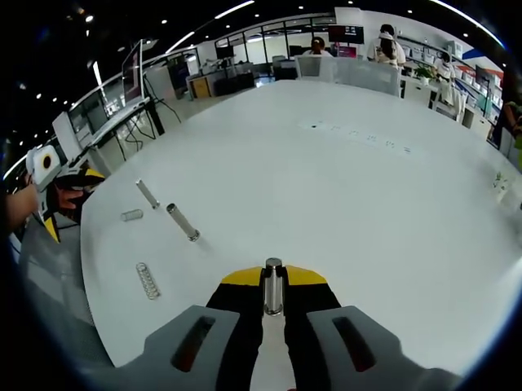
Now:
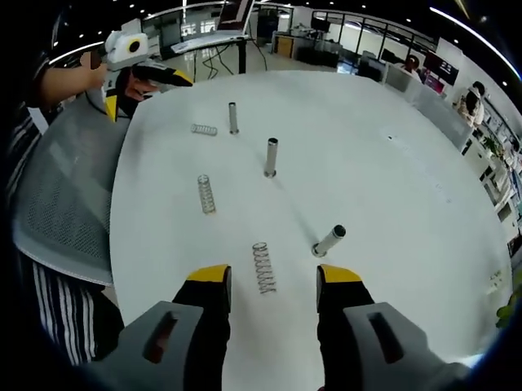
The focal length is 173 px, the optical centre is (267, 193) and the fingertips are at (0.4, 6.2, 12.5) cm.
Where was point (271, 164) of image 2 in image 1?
[187, 227]
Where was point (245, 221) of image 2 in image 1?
[185, 293]
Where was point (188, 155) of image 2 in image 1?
[126, 247]
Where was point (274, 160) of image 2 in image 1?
[187, 222]
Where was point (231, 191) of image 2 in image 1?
[166, 269]
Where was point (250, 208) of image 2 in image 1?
[186, 279]
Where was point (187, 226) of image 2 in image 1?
[144, 315]
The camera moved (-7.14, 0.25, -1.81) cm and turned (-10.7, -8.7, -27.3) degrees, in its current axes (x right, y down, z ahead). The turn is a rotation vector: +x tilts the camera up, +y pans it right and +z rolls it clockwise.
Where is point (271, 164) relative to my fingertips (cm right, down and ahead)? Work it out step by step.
In image 1: (187, 227)
Lens distortion: too large to triangulate
Depth by eye ≈ 21.7 cm
Right of the camera = (x - centre x) × depth / focal length = (271 - 267) × 21.7 / 173 = 0.5 cm
Down from the camera = (y - centre y) × depth / focal length = (164 - 193) × 21.7 / 173 = -3.6 cm
From the fingertips = (right, down, depth) - fingertips = (0.5, -3.6, 21.7) - (0.4, 6.2, 12.5) = (0.1, -9.8, 9.2) cm
Would the fingertips close on that exact spot? no
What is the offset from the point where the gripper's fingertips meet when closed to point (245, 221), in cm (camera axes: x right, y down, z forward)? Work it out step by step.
In image 1: (185, 293)
Lens distortion: too large to triangulate
Depth by eye ≈ 19.2 cm
Right of the camera = (x - centre x) × depth / focal length = (245 - 267) × 19.2 / 173 = -2.4 cm
Down from the camera = (y - centre y) × depth / focal length = (221 - 193) × 19.2 / 173 = 3.1 cm
From the fingertips = (right, down, depth) - fingertips = (-2.4, 3.1, 19.2) - (0.4, 6.2, 12.5) = (-2.8, -3.1, 6.7) cm
Would the fingertips close on that exact spot? no
